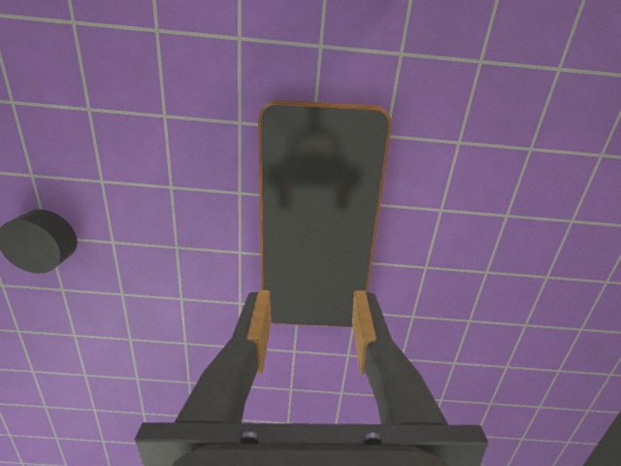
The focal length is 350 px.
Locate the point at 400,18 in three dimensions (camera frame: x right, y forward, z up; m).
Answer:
(0.047, 0.186, 0.113)

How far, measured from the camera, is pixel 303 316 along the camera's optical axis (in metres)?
0.262

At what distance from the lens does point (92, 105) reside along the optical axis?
206 millimetres

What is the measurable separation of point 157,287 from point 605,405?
1.294 ft

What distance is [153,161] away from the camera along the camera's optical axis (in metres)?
0.221

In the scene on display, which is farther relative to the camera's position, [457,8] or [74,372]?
[74,372]

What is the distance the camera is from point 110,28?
0.621 feet

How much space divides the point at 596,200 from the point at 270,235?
0.213 metres

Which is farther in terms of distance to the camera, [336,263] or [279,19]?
[336,263]

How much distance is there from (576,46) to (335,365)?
0.266 metres

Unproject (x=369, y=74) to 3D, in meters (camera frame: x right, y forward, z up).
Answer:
(0.033, 0.198, 0.089)

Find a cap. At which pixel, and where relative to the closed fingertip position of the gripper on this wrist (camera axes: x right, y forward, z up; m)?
[37, 241], offset (-0.175, 0.057, 0.030)

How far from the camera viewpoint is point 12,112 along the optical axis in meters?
0.209

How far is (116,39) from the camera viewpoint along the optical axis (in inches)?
7.54

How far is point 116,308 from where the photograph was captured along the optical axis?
0.271 m

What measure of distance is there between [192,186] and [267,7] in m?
0.112

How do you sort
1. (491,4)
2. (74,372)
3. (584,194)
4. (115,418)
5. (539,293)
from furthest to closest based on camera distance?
(115,418)
(74,372)
(539,293)
(584,194)
(491,4)

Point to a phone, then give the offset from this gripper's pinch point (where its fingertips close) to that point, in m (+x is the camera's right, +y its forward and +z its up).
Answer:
(319, 206), offset (0.005, 0.055, 0.052)

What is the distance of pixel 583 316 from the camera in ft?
0.883
